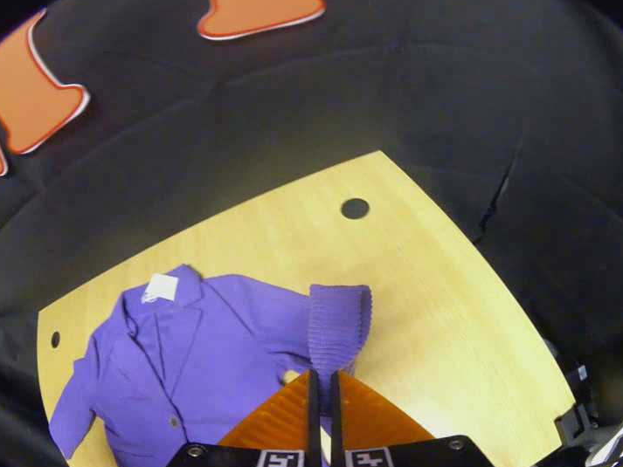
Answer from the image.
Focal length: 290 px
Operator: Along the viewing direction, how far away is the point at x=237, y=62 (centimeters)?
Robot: 28.8 centimeters
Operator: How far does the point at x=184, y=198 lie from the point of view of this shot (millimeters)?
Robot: 482 millimeters
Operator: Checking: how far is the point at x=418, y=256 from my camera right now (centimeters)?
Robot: 44.2 centimeters
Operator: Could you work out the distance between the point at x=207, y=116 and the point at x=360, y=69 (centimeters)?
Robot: 24.1 centimeters
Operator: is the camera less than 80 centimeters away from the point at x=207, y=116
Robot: yes
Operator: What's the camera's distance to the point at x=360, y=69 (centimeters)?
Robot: 36.2 centimeters
